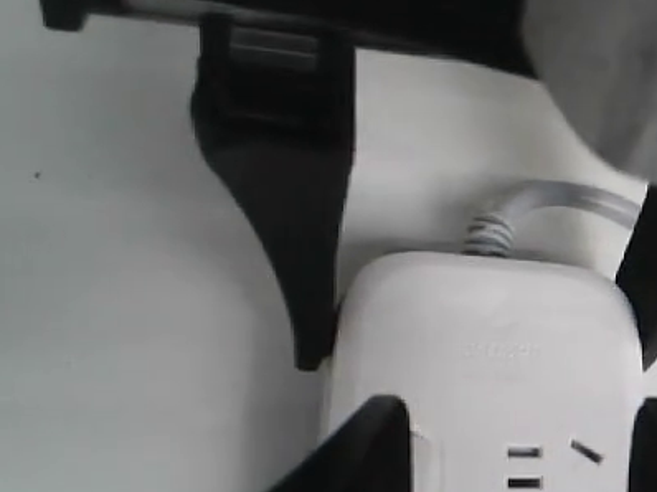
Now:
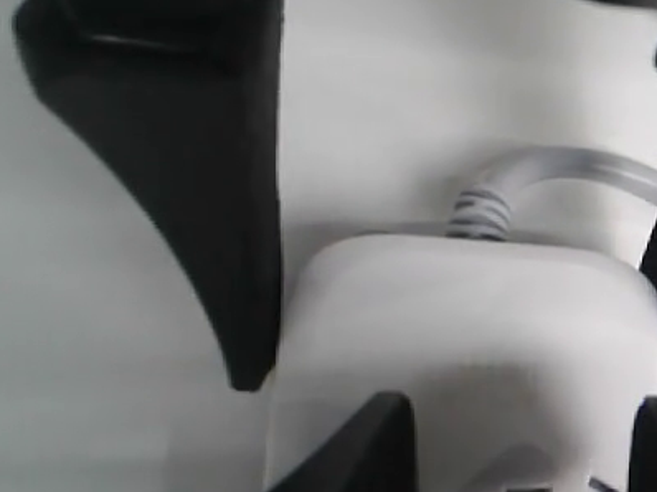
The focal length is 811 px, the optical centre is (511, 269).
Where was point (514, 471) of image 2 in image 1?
[513, 434]
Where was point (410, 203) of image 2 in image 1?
[433, 224]
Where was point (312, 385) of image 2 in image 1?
[362, 365]
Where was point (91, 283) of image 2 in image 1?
[181, 284]
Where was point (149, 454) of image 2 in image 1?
[227, 420]
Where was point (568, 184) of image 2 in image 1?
[558, 211]
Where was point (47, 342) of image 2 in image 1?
[147, 331]
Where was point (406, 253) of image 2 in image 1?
[433, 266]
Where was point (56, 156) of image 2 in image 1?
[152, 183]
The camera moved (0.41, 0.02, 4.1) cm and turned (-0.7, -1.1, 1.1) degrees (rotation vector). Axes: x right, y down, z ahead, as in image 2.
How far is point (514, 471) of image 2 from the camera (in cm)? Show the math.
In image 1: (513, 434)
Lens distortion: small
With the camera's turn undone = (513, 434) rotated by (0.7, 1.1, -1.1) degrees = (532, 424)
Shift in y = 424 − 471 = -47 px
Pixels from centre = 424 − 269 = 155 px
Depth = (focal length × move down − pixels from centre × move ahead) ÷ shift = (811 × 0.02 − 155 × 4.1) ÷ (-47) = (16.22 − 635.5) ÷ (-47) = -619.28 ÷ (-47) = 13.2 cm
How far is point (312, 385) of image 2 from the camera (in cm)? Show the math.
In image 1: (362, 365)
Lens distortion: small
With the camera's turn undone = (362, 365) rotated by (0.7, 1.1, -1.1) degrees = (380, 357)
Shift in x = 380 − 312 = 68 px
Pixels from centre = 380 − 511 = -131 px
Depth = (focal length × move right − pixels from centre × move ahead) ÷ shift = (811 × 0.41 − (-131) × 4.1) ÷ 68 = (332.51 − (-537.1)) ÷ 68 = 869.61 ÷ 68 = 12.8 cm
